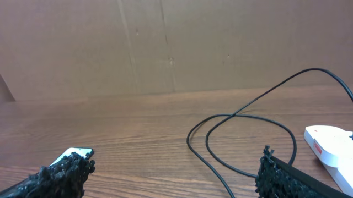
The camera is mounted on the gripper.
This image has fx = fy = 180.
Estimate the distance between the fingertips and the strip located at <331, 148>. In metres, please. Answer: That's about 0.278 metres.
